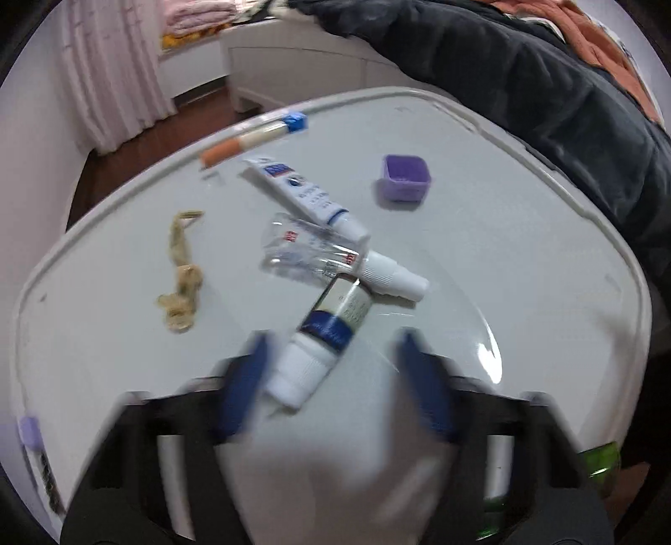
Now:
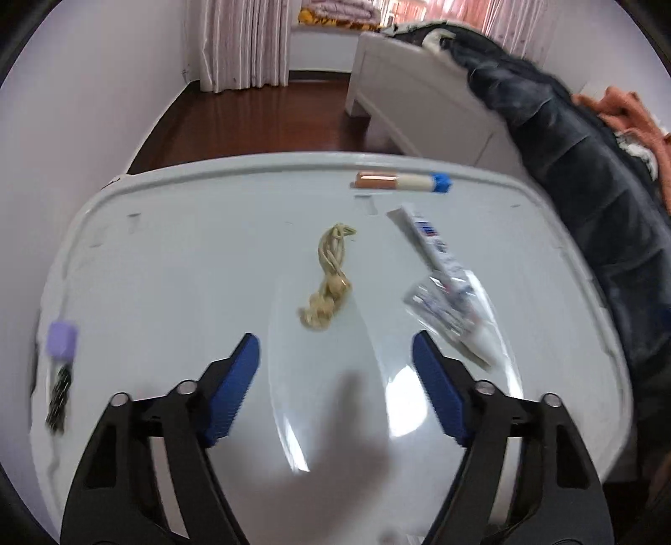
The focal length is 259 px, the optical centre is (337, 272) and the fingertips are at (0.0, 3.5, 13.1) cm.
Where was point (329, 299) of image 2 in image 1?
[180, 295]
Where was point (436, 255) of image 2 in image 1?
[290, 192]
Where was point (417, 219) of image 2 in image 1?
[265, 165]
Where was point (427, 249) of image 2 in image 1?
[280, 190]
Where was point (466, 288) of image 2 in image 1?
[336, 212]
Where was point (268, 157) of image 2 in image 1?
[130, 183]
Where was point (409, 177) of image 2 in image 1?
[255, 132]
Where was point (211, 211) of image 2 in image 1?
[87, 263]
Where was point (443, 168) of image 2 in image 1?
[299, 108]
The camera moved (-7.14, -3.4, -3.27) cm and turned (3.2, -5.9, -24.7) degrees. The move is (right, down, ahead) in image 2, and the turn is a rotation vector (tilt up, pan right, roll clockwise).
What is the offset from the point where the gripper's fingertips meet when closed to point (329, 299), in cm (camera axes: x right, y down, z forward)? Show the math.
In image 1: (180, 295)
Lens distortion: too large to triangulate
Estimated depth ≈ 17.3 cm
Right of the camera = (x - centre x) × depth / focal length = (329 - 337) × 17.3 / 259 = -0.5 cm
Down from the camera = (y - centre y) × depth / focal length = (299 - 272) × 17.3 / 259 = 1.8 cm
Offset = (right, down, depth) - fingertips = (-0.5, 1.8, 17.3) - (0.0, 3.5, 13.1) = (-0.5, -1.7, 4.2) cm
Is that point where the fingertips would close? no
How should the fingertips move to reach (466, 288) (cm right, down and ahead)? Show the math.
In image 1: (336, 212)
Lens distortion: too large to triangulate
Estimated depth ≈ 19.1 cm
Right of the camera ≈ 10.5 cm
Down from the camera ≈ 1.3 cm
Offset = (right, down, depth) - fingertips = (10.5, 1.3, 19.1) - (0.0, 3.5, 13.1) = (10.5, -2.2, 6.0) cm
Is that point where the fingertips would close? no
